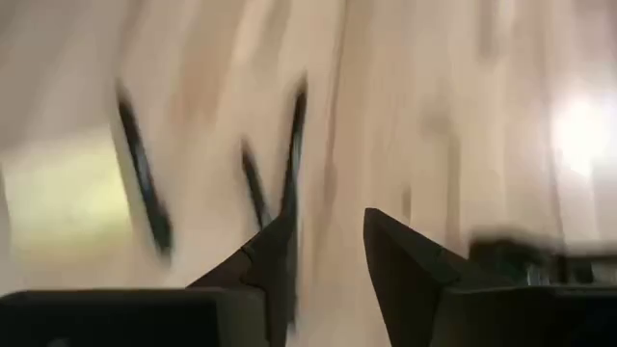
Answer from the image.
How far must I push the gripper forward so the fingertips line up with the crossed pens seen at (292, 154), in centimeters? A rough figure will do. Close to 16 cm.
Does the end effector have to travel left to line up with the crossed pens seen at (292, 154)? yes
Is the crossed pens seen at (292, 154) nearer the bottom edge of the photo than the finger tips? No.
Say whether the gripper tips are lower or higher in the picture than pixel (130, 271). The gripper tips are higher in the picture.
